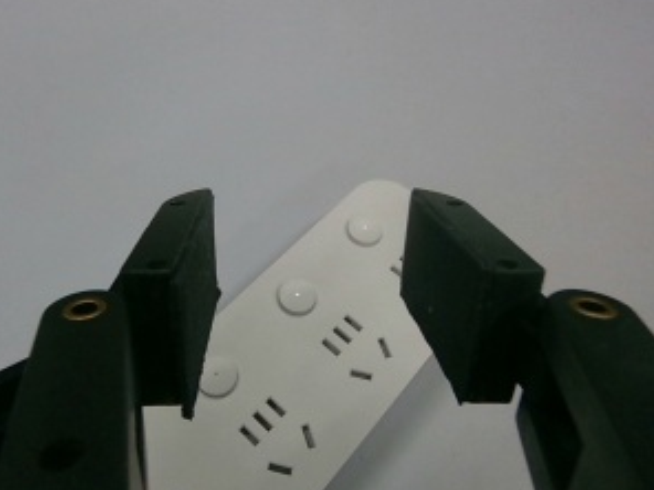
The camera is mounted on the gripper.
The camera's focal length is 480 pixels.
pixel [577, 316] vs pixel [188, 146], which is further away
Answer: pixel [188, 146]
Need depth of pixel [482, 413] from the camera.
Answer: 19.8 cm
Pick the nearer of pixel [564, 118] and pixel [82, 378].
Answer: pixel [82, 378]
